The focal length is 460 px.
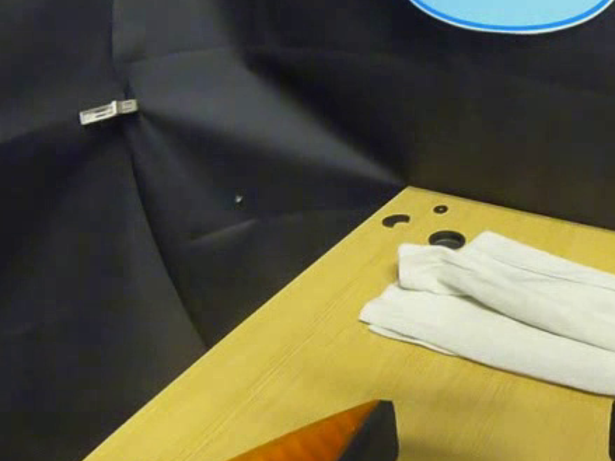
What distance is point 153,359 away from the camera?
2.831ft

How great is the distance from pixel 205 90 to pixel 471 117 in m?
0.460

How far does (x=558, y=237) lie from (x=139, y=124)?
741 mm

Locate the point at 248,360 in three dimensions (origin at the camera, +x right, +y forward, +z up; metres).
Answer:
(-0.079, 0.506, -0.166)

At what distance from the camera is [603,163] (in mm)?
496

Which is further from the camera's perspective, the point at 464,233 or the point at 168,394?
the point at 464,233

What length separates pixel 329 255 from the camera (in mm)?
666

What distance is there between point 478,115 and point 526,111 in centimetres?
7.1

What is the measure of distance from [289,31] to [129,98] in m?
0.311

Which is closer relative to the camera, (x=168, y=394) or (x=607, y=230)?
(x=168, y=394)

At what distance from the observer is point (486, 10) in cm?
44.1

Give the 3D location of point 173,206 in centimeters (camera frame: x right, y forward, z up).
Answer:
(-26.1, 83.0, 4.6)

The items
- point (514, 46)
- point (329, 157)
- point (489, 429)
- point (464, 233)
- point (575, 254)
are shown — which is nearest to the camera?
point (489, 429)

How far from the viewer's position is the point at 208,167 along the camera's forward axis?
812 mm

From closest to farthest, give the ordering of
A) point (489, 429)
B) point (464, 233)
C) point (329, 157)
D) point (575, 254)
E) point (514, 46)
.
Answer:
point (489, 429)
point (514, 46)
point (575, 254)
point (464, 233)
point (329, 157)

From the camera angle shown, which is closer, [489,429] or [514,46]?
[489,429]

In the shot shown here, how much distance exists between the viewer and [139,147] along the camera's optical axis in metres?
0.773

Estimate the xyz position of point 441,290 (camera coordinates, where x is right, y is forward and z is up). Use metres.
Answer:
(0.166, 0.543, -0.087)

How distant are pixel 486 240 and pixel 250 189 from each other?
1.451ft

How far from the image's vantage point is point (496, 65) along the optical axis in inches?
19.49

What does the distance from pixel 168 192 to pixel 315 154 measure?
0.289 metres

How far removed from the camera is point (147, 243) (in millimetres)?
830

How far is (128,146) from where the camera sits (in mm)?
767
